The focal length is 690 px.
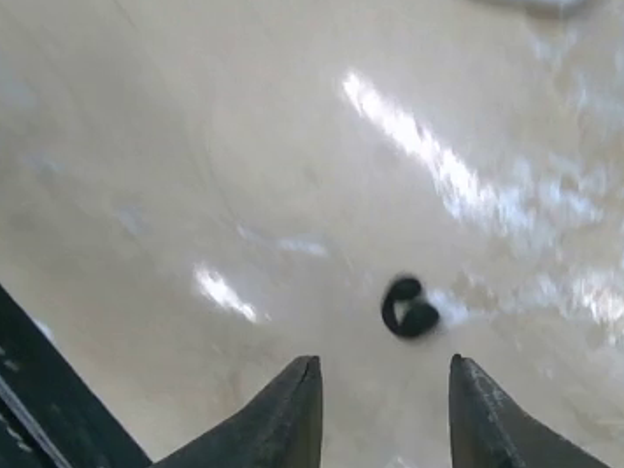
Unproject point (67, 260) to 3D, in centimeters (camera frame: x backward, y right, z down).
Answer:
(-35.2, -11.9, 1.4)

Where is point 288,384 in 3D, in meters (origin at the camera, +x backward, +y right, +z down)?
(-0.124, -0.004, 0.027)

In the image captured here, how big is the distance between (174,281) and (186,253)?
14 mm

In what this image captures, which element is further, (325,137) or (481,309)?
(325,137)

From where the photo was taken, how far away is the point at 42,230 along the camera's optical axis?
360mm

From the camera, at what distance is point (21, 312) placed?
1.169 feet

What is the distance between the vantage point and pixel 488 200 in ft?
0.945

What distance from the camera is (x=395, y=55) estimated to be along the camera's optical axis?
1.040ft

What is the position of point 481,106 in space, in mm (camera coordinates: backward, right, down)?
(-298, 74, -55)

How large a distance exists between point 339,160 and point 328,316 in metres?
0.070

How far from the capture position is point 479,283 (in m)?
0.282

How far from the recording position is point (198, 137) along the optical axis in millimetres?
342

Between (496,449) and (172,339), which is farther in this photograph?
(172,339)

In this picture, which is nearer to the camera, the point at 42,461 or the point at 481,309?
the point at 481,309

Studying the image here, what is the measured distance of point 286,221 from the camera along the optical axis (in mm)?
317

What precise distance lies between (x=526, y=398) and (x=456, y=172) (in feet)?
0.328

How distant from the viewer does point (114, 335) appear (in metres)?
0.334

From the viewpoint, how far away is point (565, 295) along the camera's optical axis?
0.269m

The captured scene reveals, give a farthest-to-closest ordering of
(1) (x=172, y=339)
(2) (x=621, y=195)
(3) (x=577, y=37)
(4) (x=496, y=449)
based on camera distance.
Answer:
1. (1) (x=172, y=339)
2. (3) (x=577, y=37)
3. (2) (x=621, y=195)
4. (4) (x=496, y=449)

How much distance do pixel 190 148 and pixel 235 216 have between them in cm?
4.3

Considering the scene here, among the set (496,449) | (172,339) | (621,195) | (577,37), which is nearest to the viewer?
(496,449)

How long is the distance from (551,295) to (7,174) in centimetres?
27.8

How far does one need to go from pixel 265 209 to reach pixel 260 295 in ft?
0.130
